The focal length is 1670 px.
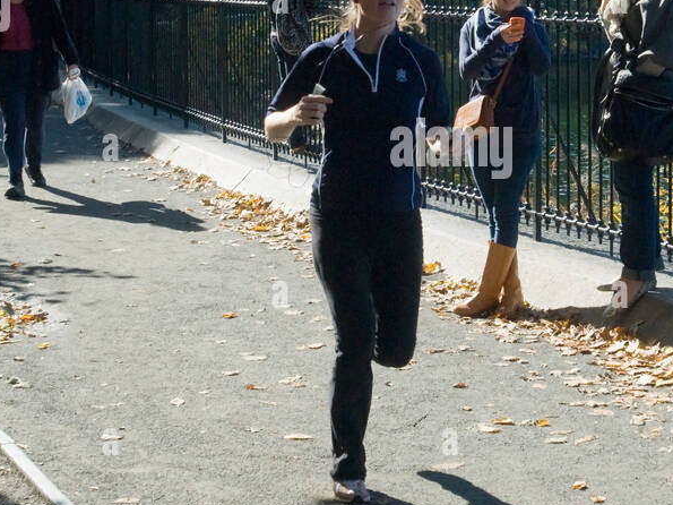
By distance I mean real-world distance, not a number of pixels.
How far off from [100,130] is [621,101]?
526 inches

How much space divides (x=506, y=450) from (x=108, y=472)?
1703mm

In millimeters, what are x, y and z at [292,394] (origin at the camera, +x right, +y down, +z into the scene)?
(-216, 700, 8310)

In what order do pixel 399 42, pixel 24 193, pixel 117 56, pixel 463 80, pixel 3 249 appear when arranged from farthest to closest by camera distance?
pixel 117 56 → pixel 24 193 → pixel 3 249 → pixel 463 80 → pixel 399 42

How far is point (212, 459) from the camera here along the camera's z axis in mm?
7181

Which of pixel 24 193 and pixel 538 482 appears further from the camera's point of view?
pixel 24 193

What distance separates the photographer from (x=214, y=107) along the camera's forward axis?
723 inches

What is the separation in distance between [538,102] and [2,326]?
3427 mm

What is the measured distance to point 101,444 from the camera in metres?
7.43

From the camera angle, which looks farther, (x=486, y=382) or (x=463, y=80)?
(x=463, y=80)

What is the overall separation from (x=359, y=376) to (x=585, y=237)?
5.41 metres

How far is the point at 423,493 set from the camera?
6.68 meters

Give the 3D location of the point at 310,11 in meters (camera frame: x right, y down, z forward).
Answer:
(-0.21, -1.95, 13.56)

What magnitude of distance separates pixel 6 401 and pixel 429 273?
3.92 m

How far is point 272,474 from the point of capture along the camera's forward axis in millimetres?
6944

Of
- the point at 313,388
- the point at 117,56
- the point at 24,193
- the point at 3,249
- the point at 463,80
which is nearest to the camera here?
the point at 313,388

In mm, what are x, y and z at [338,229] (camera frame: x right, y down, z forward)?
(9, -88, 6362)

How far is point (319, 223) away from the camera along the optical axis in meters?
6.44

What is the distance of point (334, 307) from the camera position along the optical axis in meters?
6.47

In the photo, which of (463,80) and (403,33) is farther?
(463,80)

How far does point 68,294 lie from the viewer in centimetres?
1095

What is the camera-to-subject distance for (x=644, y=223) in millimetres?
9131

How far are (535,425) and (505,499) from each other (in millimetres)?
1167
